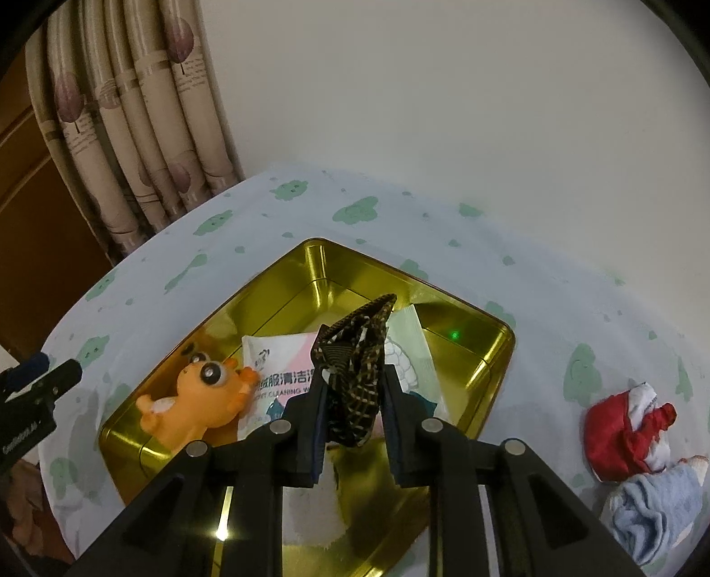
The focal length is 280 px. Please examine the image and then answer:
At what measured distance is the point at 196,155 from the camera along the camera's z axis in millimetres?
574

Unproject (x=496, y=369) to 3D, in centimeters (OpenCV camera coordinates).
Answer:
(9.1, 5.1, 15.8)

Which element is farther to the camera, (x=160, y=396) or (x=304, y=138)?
(x=304, y=138)

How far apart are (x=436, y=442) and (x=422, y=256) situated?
227 millimetres

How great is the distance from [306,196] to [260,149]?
0.297m

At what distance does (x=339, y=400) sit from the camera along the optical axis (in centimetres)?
9.9

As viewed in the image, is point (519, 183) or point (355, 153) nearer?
point (519, 183)

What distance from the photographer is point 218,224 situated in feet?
1.150

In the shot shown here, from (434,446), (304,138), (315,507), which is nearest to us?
(434,446)

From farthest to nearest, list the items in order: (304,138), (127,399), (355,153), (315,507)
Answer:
1. (304,138)
2. (355,153)
3. (127,399)
4. (315,507)

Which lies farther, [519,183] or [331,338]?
[519,183]

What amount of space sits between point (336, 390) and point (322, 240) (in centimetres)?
14.7

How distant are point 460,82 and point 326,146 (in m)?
0.256

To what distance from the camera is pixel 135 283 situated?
0.277 metres

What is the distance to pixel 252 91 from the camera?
437 mm

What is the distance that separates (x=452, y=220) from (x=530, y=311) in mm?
145

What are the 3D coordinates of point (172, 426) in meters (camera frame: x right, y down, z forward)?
(-0.107, 0.079, 0.122)

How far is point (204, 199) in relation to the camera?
645 millimetres

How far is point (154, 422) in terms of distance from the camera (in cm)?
11.7

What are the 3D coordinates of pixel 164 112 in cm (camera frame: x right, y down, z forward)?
(-44.3, -42.1, 44.1)

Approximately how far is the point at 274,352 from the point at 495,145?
307mm

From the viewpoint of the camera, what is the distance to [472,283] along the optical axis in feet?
0.810

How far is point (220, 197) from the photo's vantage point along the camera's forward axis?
1.340ft
